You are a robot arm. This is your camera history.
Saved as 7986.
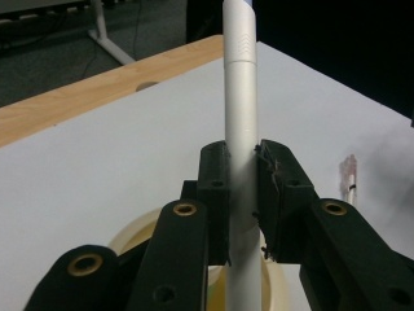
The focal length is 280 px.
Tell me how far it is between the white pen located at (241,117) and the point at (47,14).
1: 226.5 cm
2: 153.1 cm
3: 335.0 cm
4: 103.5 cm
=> 1: 226.5 cm
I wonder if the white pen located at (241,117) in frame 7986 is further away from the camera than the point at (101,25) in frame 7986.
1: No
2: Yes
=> 1: No
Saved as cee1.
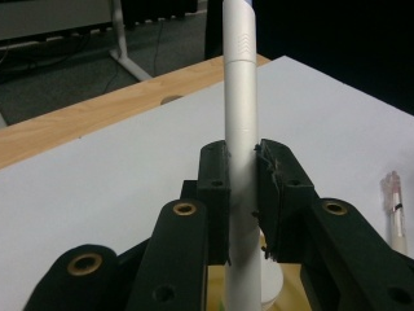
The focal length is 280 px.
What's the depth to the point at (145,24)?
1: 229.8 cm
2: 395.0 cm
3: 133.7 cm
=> 1: 229.8 cm
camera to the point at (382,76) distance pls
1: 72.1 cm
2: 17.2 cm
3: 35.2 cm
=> 1: 72.1 cm
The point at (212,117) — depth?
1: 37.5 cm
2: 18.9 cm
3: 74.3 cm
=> 1: 37.5 cm
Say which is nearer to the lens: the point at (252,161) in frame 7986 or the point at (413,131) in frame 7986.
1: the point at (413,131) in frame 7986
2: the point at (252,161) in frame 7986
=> 2: the point at (252,161) in frame 7986
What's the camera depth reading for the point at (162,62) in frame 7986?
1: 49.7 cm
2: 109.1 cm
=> 1: 49.7 cm
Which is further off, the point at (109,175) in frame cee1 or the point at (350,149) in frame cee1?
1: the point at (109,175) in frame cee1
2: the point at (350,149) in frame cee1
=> 2: the point at (350,149) in frame cee1
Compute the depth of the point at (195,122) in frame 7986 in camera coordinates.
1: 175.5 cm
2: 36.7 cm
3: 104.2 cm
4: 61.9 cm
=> 2: 36.7 cm
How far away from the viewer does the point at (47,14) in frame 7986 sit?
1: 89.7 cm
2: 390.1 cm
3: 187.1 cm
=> 3: 187.1 cm
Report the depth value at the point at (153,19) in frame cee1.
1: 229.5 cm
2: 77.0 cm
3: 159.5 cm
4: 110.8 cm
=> 1: 229.5 cm
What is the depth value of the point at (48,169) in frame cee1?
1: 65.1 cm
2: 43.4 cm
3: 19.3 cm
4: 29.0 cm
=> 4: 29.0 cm
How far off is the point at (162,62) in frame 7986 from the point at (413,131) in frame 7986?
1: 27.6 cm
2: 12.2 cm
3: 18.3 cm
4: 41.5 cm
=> 4: 41.5 cm
